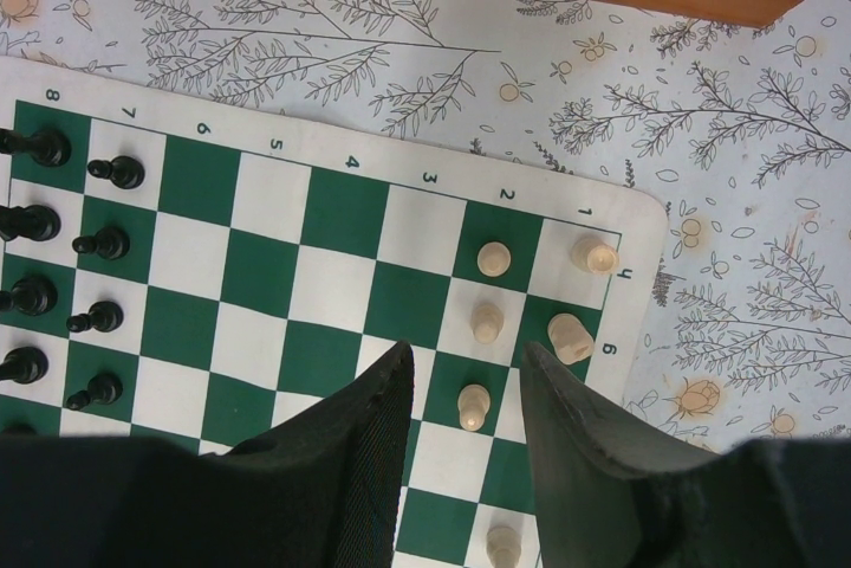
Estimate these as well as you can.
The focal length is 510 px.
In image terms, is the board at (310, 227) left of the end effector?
Yes
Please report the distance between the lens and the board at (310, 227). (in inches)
9.6
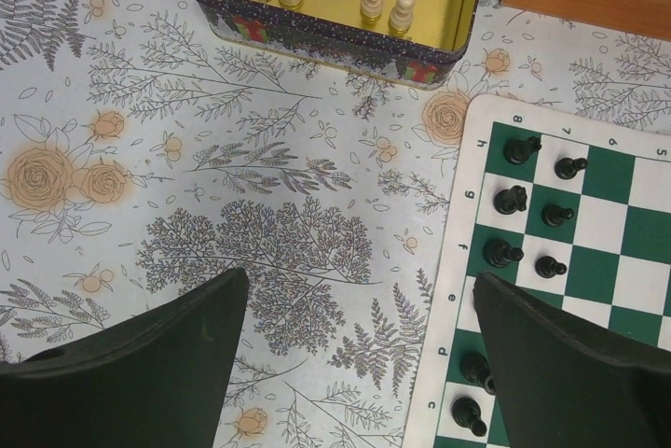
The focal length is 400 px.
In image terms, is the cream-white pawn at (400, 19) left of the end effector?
No
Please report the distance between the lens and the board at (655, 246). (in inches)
11.4
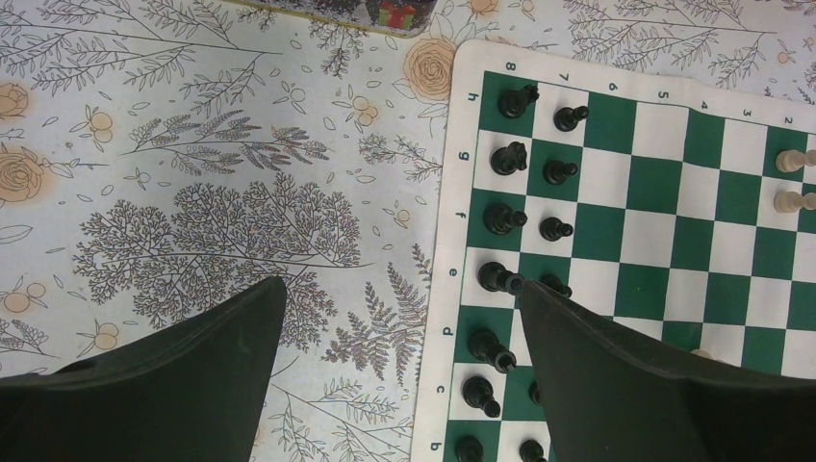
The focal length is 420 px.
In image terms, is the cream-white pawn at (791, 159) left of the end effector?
No
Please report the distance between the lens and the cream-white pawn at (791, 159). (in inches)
11.5
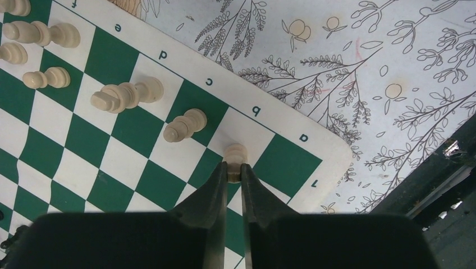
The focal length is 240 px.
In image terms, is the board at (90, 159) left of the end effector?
Yes
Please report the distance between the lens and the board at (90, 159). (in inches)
8.2
